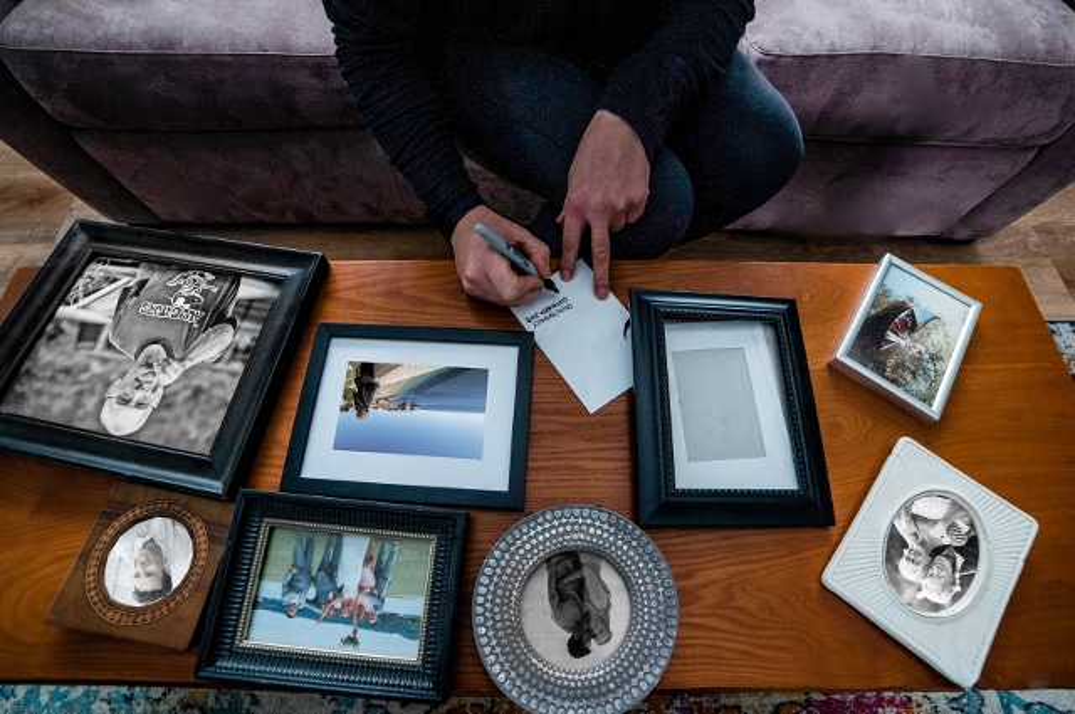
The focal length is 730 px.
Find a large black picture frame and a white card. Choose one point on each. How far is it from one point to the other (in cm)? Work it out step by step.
Large black picture frame: pixel (330, 651), depth: about 69.5 cm
White card: pixel (583, 338), depth: about 84.0 cm
Difference in the image plane: about 39.4 cm
Depth difference = 84.0 - 69.5 = 14.5 cm
Straight-line distance = sqrt(difference in the image plane^2 + depth difference^2) = sqrt(39.4^2 + 14.5^2) = 42.0 cm
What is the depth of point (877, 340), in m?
0.837
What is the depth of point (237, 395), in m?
0.790
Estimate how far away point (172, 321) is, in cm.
83.4
